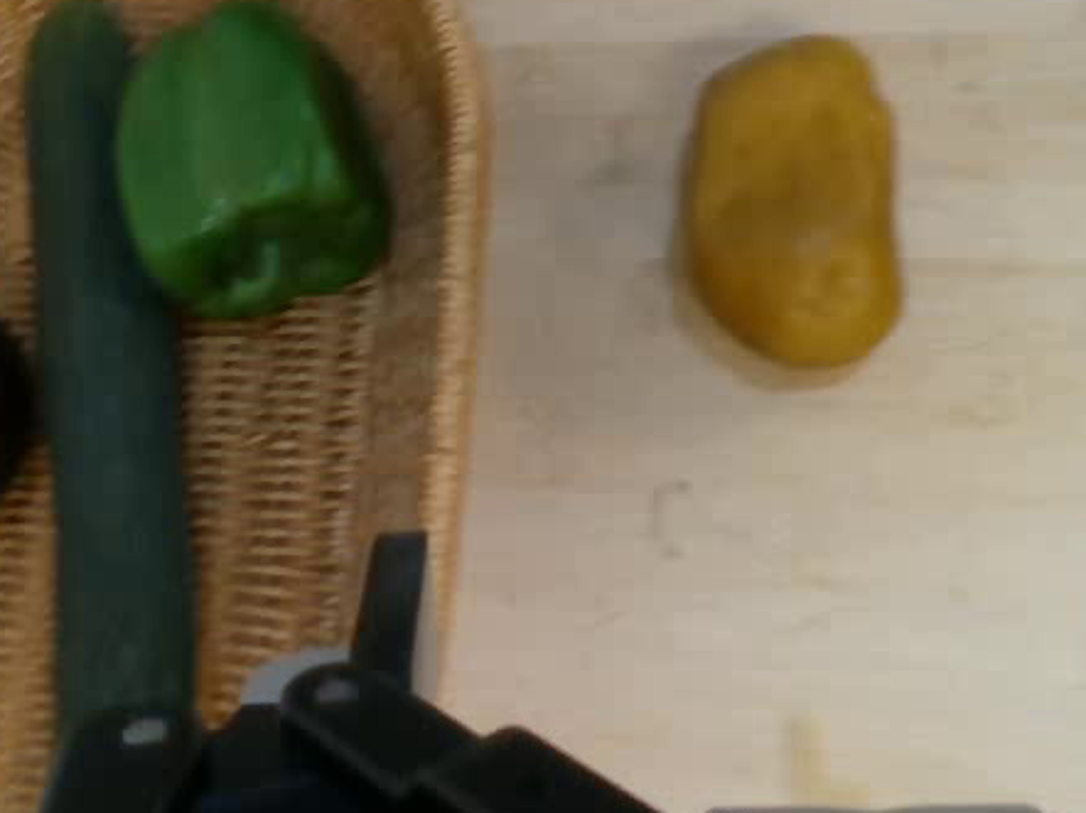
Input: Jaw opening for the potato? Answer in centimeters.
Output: 5.6
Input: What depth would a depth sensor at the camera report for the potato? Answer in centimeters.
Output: 38.8
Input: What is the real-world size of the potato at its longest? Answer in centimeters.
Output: 9.1
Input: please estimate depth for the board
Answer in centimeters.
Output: 39.9
